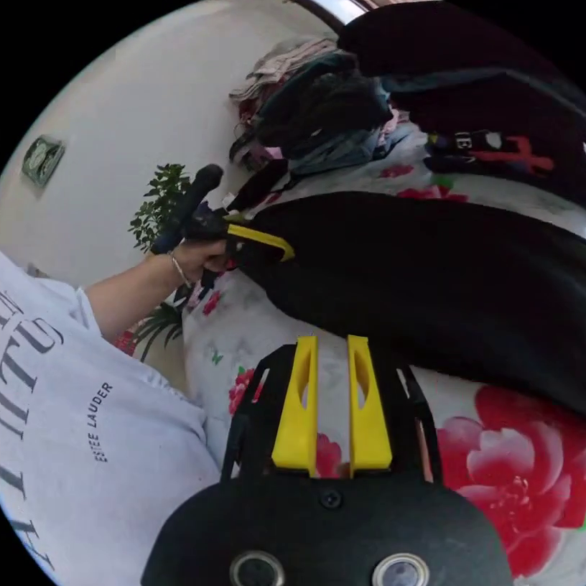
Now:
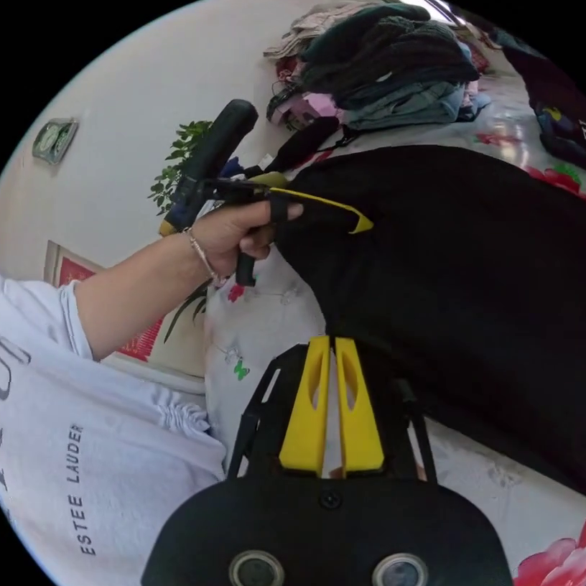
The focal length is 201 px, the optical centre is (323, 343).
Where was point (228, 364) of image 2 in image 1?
[206, 357]
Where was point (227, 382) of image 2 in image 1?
[207, 373]
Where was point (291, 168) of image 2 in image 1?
[248, 207]
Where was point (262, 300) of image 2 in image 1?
[230, 309]
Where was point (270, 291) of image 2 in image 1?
[236, 302]
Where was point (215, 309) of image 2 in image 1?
[192, 324]
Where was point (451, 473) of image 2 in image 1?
[341, 369]
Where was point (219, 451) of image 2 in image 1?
[202, 417]
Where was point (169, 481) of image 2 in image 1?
[164, 434]
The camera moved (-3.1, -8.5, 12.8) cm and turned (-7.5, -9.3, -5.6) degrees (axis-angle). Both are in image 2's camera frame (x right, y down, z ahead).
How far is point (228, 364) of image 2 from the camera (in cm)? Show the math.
In image 1: (206, 357)
Lens distortion: too large to triangulate
Estimated depth ≈ 34.5 cm
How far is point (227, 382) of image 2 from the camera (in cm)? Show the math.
In image 1: (207, 373)
Lens distortion: too large to triangulate
Estimated depth ≈ 32.6 cm
